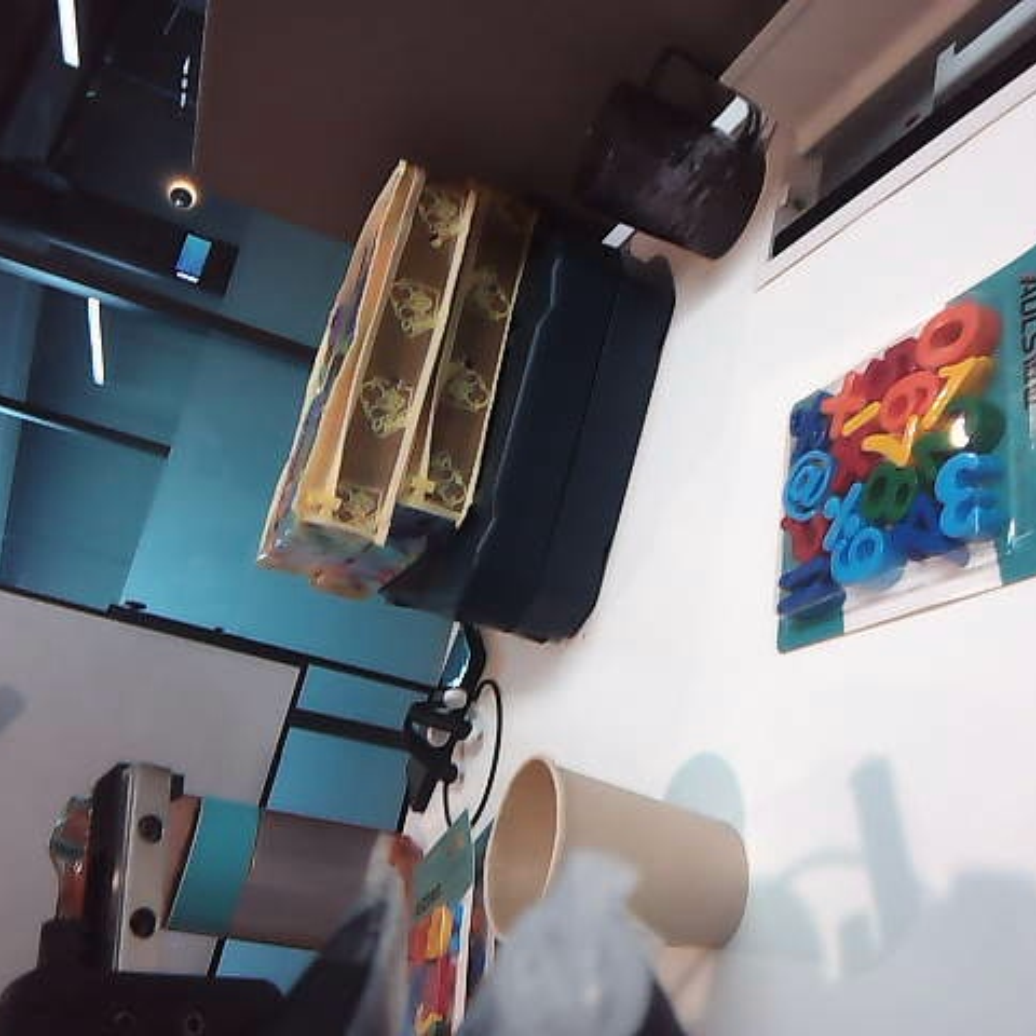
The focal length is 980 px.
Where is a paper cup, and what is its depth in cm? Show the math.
Position in the image: (685, 853)
Edge pixels: (491, 845), (746, 858)
Size in pixels = √((746 - 491)² + (858 - 845)²) = 255 px
Actual size ≈ 11.1 cm
Distance = focal length · actual size / size in pixels = 980 · 11.1 / 255 = 42.7 cm
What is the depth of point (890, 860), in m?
0.342
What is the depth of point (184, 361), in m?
3.314
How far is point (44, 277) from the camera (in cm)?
320.6
